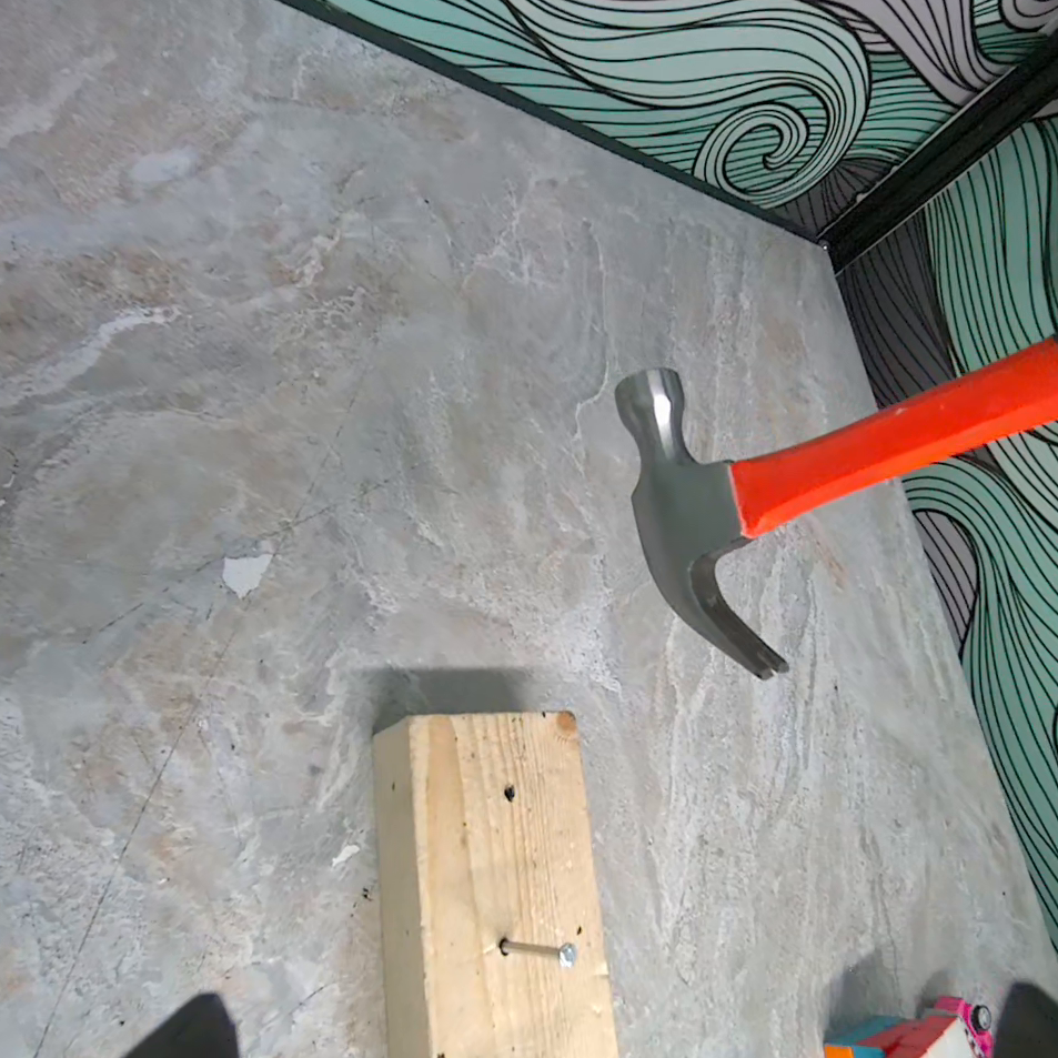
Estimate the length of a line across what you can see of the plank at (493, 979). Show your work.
True size ~ 8.4 cm
Edge pixels: (385, 985), (608, 974)
Apparent size = sqrt((608 - 385)**2 + (985 - 974)**2) = 223 px
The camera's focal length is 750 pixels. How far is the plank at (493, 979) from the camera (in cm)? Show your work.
Distance from the camera = focal length * true size / apparent size = 750 * 8.4 / 223 = 28.3 cm
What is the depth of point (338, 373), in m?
0.35
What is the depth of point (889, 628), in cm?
57.2
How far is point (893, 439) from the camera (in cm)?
20.4
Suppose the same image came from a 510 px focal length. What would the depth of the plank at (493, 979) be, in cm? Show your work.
Distance from the camera = focal length * true size / apparent size = 510 * 8.4 / 223 = 19.2 cm
